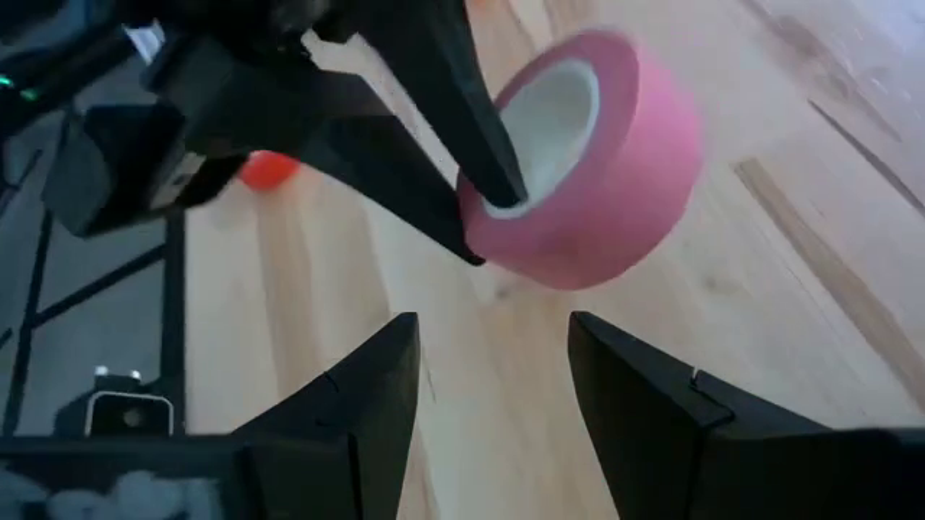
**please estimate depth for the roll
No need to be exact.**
0.10 meters.

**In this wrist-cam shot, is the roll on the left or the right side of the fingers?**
Right.

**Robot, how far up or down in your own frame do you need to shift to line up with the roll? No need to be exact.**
Up 0.04 meters.

